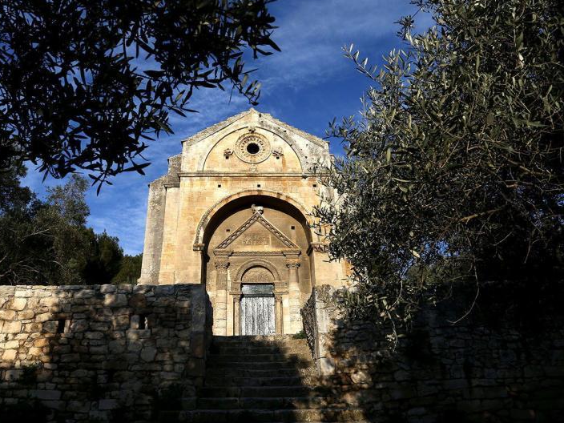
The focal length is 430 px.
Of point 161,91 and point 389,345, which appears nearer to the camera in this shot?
point 161,91

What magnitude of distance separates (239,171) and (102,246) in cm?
1255

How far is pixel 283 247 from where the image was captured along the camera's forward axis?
53.8 ft

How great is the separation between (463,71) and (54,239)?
19359mm

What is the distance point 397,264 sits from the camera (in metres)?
5.88

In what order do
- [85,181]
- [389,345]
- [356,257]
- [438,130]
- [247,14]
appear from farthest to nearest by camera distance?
[85,181] > [389,345] > [356,257] > [438,130] > [247,14]

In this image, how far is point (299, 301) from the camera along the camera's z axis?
15.8 meters

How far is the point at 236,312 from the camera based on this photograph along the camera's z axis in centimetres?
1546

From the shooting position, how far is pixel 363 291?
252 inches

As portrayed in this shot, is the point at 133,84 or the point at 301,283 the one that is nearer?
the point at 133,84

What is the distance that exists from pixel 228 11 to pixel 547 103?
295 centimetres

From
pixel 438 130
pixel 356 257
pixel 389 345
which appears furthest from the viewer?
pixel 389 345

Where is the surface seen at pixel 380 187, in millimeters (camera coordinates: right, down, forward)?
(1148, -287, 5129)

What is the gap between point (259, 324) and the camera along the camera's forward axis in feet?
51.4

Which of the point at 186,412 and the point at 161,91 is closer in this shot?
the point at 161,91

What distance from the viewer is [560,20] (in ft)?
15.0

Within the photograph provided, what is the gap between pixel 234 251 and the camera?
1618 centimetres

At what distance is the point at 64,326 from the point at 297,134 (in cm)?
1175

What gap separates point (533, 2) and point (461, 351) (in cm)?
574

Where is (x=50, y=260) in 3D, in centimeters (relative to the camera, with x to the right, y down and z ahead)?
(-1021, 216, 1849)

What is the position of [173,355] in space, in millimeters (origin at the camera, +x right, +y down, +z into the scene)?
(-1982, 2617, 7793)

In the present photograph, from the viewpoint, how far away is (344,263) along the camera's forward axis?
15453mm

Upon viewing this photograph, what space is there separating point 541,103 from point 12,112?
17.3 ft
